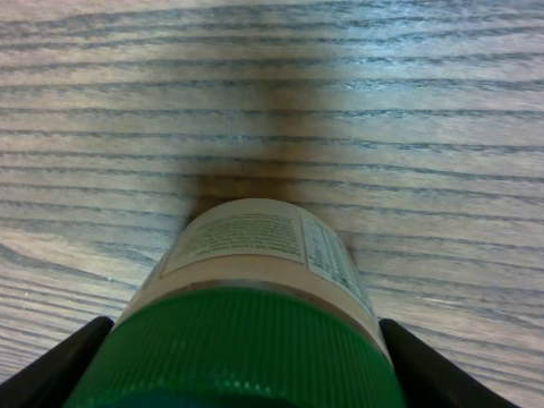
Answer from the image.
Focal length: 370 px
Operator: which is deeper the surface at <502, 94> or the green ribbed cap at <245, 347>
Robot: The surface at <502, 94>.
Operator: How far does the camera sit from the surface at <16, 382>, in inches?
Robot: 2.3 in.
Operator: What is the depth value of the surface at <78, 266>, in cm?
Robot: 14.0 cm.
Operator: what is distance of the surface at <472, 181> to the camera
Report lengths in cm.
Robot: 12.2 cm.
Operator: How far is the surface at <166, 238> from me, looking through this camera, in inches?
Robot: 5.3 in.
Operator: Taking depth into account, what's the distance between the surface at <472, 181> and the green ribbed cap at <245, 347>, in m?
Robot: 0.098 m.
